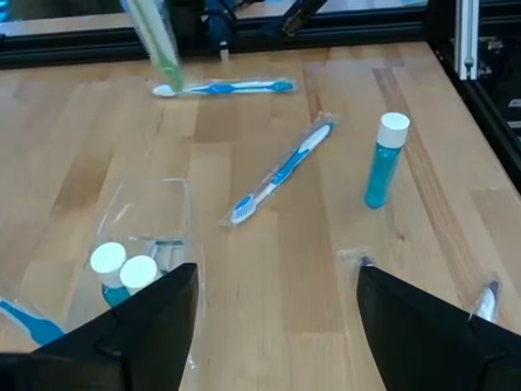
1. Does the white cap located at (395, 122) lie on the left-hand or right-hand side of the gripper?
Right.
2. Vertical misalignment, gripper frame, to the white cap located at (395, 122): how much and which way?
21 mm up.
3. Along the approach axis, how far is the white cap located at (395, 122) ahead of the jaws?
216 mm.
